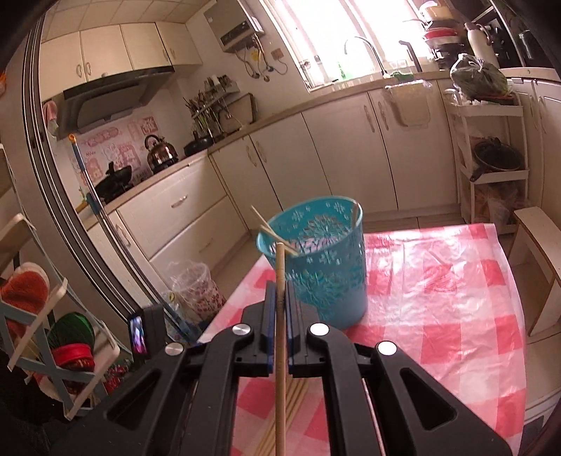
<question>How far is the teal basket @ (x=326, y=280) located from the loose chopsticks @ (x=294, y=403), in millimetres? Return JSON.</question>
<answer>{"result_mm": 164}</answer>
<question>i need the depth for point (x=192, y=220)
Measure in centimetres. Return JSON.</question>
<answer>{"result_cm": 129.3}</answer>
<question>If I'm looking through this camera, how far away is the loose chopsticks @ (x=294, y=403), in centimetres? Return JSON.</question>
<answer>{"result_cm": 20.7}</answer>
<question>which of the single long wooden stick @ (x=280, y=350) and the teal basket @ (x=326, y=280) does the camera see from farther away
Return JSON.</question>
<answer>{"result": "teal basket"}</answer>
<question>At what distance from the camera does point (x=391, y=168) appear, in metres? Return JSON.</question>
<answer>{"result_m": 0.973}</answer>
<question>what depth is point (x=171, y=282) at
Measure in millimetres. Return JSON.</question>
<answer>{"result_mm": 1028}</answer>
